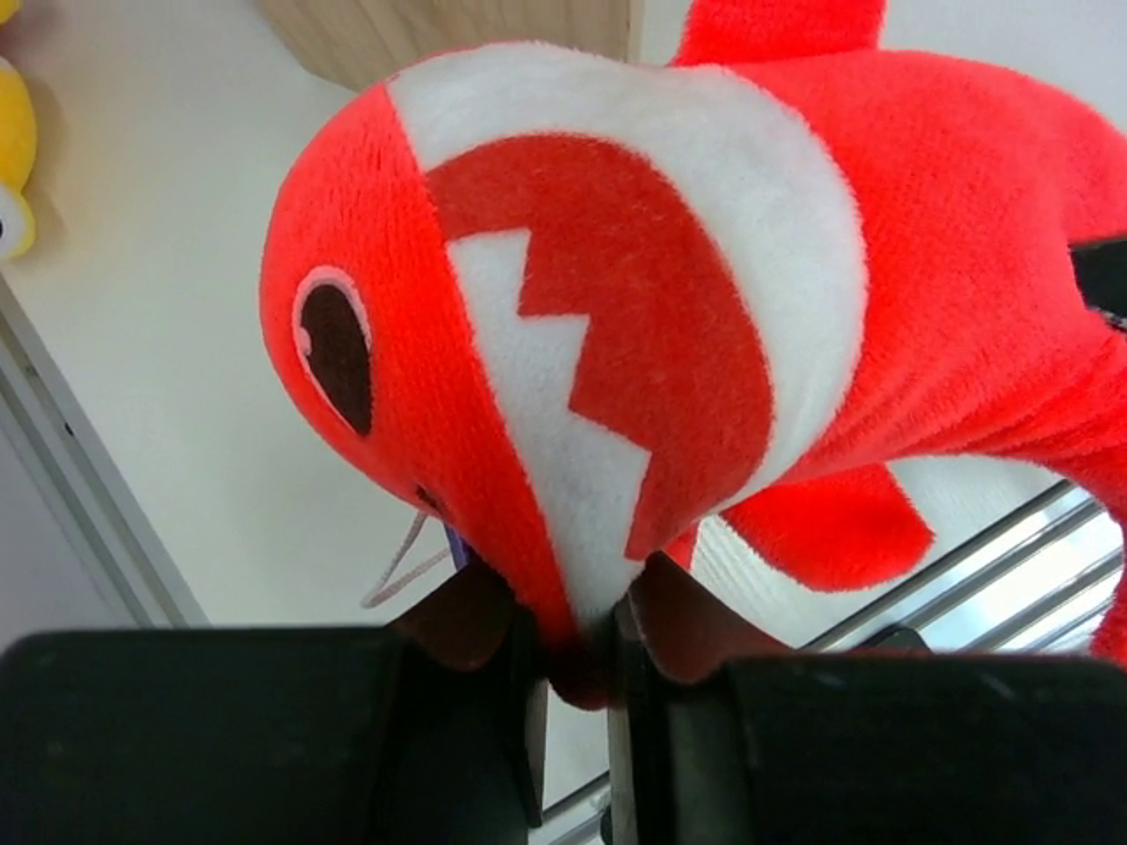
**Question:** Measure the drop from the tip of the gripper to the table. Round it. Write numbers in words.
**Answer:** twenty-three centimetres

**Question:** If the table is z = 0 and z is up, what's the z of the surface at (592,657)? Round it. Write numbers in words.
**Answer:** twenty-seven centimetres

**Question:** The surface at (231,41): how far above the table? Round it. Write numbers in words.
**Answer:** zero centimetres

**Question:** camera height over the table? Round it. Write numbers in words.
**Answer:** thirty-eight centimetres

